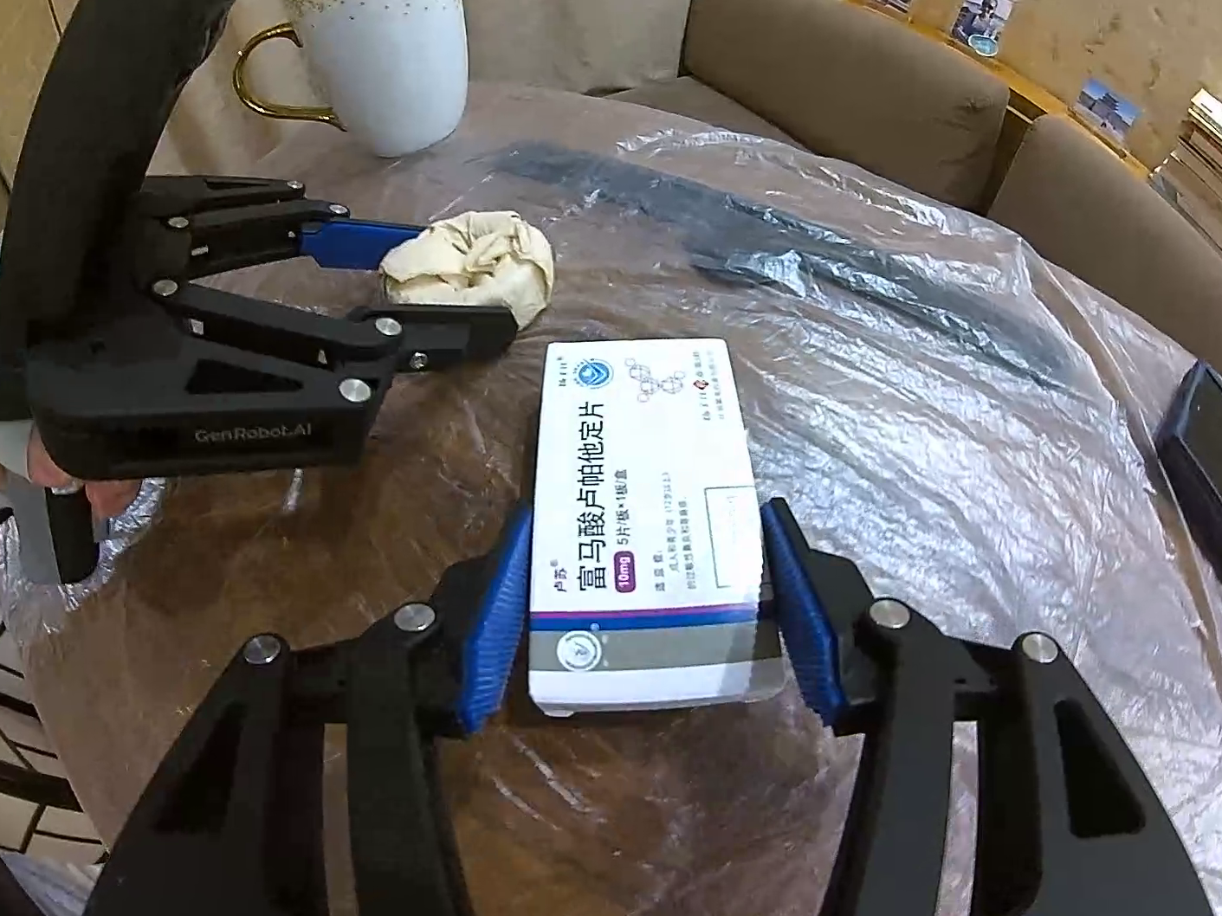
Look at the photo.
**Question:** Could you tell me the width of the white box at (x=646, y=580)?
**Answer:** 4.4 cm.

**Question:** Hey, which is nearer the camera, the white mug at (x=377, y=25) or the white box at (x=646, y=580)?
**Answer:** The white box.

**Question:** The white box at (x=646, y=580) and the white mug at (x=377, y=25): distance?
**Answer:** 25.5 cm.

